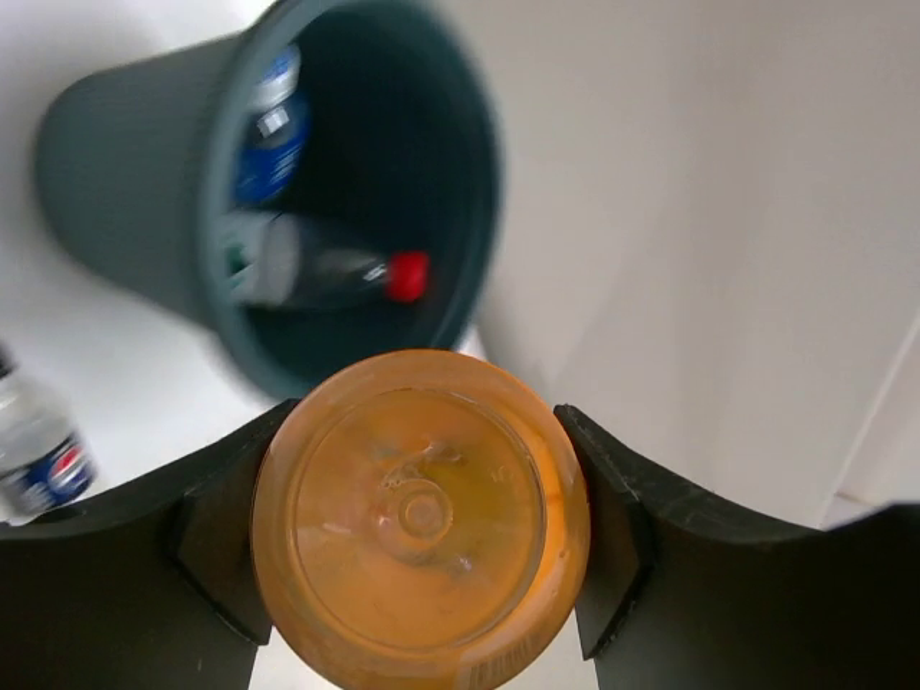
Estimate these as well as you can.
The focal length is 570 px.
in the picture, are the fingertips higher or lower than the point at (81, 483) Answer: Higher.
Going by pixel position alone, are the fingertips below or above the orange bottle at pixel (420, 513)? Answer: Above.
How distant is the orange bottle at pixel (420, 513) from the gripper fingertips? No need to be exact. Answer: 54 mm.
